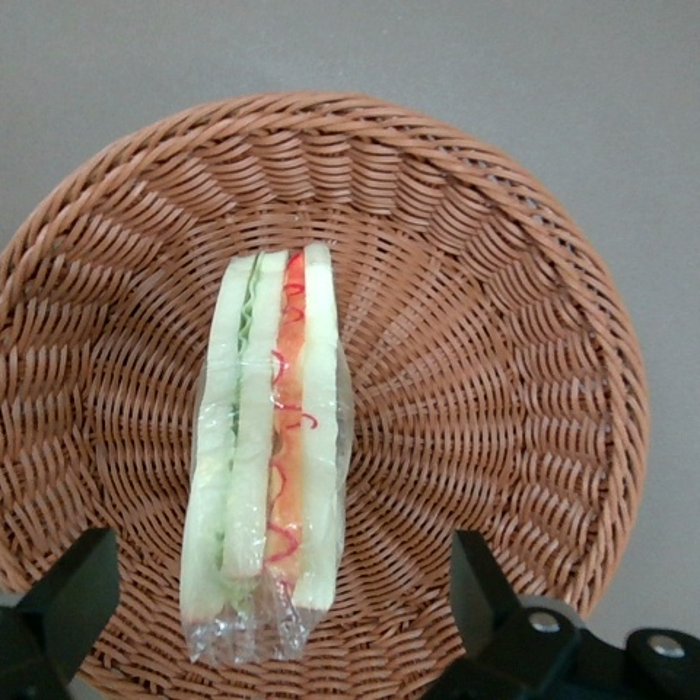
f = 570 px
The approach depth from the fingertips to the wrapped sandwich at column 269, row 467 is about 0.025 metres.
